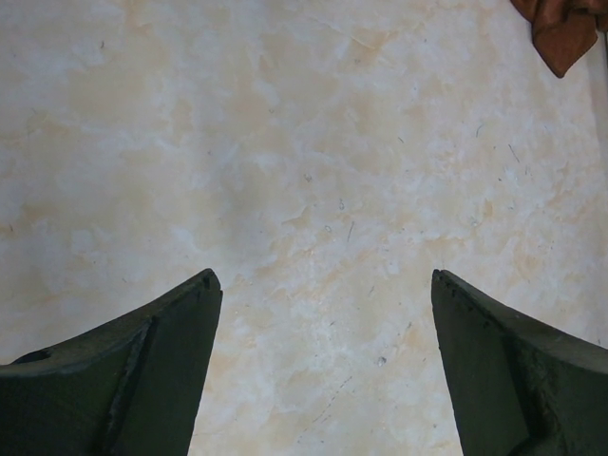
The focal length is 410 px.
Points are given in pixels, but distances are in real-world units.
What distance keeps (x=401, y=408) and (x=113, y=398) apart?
0.346 meters

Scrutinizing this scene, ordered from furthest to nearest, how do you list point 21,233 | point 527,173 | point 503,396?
1. point 527,173
2. point 21,233
3. point 503,396

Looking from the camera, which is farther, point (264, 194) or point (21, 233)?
point (264, 194)

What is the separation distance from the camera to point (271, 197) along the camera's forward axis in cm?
33.5

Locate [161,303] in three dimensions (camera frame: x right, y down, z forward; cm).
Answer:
(-3.8, 2.0, 11.1)

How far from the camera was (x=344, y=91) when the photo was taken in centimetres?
36.7

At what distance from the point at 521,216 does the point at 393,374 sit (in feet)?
0.752

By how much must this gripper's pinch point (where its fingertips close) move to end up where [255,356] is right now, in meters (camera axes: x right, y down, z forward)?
(-0.046, 0.081, 0.174)

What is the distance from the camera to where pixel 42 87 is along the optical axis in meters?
0.280

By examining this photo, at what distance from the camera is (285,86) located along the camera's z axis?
34.6 cm

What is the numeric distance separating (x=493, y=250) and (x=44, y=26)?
0.432m

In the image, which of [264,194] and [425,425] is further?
[425,425]

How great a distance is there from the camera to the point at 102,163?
0.954 feet

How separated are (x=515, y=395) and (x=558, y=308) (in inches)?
17.93

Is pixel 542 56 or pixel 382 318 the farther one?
pixel 542 56

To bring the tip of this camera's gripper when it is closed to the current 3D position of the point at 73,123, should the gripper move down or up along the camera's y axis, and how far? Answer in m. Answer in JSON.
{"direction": "up", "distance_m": 0.090}

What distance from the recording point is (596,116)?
505 millimetres

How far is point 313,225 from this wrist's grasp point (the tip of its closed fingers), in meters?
0.200

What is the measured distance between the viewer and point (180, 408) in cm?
11.0

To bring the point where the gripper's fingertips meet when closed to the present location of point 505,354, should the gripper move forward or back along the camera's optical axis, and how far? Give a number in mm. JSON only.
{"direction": "back", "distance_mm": 63}

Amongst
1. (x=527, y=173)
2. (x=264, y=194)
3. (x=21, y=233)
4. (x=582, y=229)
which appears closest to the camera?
(x=21, y=233)

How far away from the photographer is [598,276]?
0.491 m

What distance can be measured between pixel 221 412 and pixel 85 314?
4.76 inches

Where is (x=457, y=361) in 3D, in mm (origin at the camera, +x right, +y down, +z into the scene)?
(46, 40, 119)

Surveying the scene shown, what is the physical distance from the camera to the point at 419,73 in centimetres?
40.0

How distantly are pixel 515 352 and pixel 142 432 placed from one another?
0.262 ft

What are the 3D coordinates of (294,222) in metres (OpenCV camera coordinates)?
(-0.007, -0.004, 0.342)
